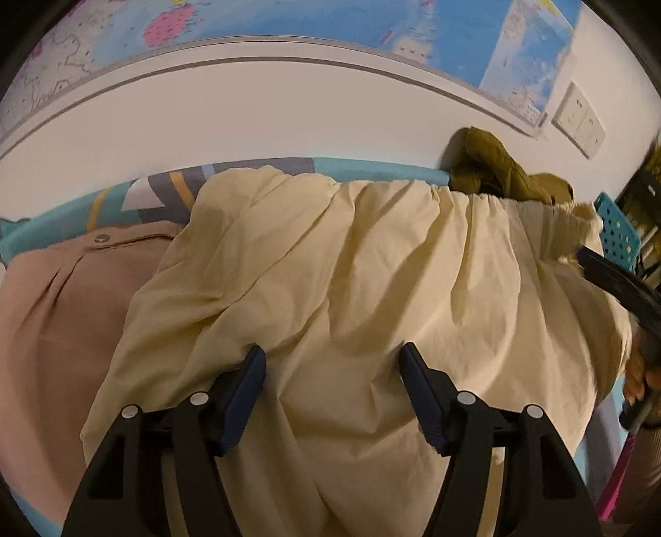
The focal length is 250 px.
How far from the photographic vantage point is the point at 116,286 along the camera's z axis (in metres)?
0.111

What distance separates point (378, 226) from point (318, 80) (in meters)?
0.127

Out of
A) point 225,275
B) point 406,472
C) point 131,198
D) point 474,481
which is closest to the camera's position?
point 474,481

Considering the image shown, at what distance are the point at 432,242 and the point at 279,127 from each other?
0.147 meters

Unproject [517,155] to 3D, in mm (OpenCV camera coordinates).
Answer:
(251, -177, 243)

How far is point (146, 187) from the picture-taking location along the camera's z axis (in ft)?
0.530

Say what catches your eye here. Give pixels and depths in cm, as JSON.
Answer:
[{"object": "bed", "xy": [371, 172], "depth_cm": 22.4}]

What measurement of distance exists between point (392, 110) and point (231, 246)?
181 millimetres

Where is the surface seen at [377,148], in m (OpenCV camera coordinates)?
(0.043, -0.129, 0.213)

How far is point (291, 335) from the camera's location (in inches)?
4.33

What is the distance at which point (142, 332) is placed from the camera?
0.295 feet

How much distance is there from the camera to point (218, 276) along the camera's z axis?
10.9 centimetres

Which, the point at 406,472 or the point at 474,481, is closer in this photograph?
the point at 474,481

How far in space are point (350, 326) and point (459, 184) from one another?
0.219m

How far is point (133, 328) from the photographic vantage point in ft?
0.296

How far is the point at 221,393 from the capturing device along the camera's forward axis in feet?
0.248

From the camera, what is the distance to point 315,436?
94 mm

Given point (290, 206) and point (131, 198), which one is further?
point (131, 198)
